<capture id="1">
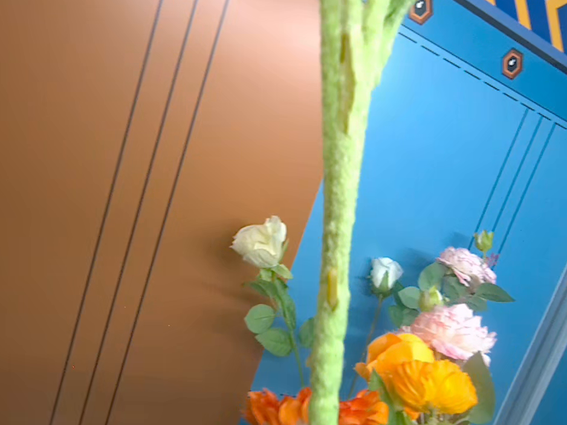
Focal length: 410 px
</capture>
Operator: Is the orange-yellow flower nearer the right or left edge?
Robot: Right.
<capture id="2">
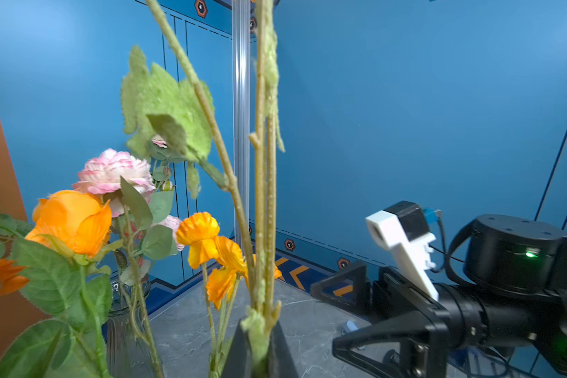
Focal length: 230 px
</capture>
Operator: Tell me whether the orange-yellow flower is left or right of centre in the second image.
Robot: Left.
